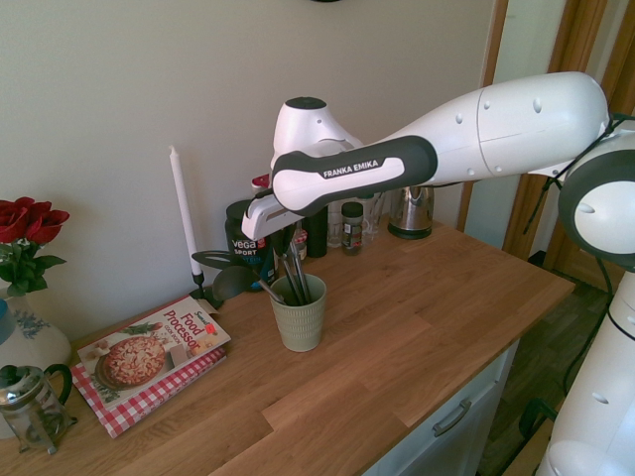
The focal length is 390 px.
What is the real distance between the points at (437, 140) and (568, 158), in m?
0.14
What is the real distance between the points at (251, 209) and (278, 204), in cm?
5.3
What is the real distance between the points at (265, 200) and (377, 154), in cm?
28.7
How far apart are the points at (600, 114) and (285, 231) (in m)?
0.56
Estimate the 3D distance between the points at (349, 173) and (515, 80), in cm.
21.6
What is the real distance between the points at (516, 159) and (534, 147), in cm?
2.3
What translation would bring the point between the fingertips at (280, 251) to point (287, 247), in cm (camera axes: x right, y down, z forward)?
1.6, -0.9, -1.2
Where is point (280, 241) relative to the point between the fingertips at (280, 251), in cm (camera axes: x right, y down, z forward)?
0.4, -2.3, -4.7
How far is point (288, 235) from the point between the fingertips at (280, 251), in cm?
5.6
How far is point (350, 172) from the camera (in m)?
0.52
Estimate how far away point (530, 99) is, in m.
0.41
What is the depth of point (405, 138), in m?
0.48
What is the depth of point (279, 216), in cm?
75.6
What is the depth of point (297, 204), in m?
0.58
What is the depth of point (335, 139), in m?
0.63
